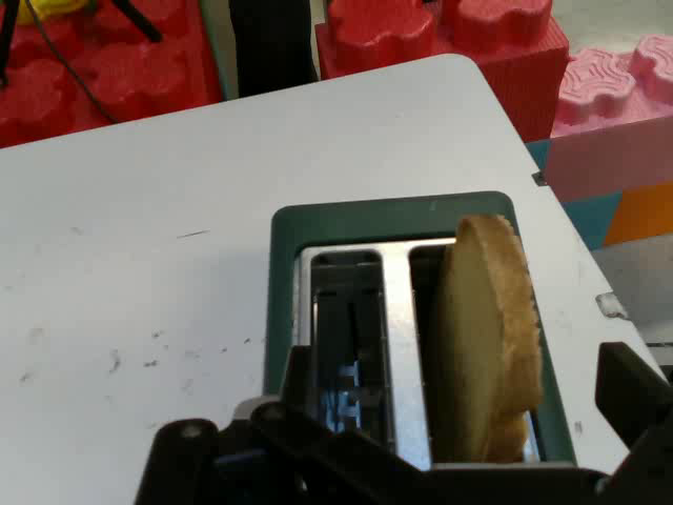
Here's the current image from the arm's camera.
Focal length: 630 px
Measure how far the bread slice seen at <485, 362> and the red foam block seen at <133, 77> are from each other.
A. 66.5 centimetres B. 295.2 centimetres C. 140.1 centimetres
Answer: A.
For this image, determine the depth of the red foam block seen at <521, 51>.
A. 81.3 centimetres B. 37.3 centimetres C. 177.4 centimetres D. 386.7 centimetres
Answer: A.
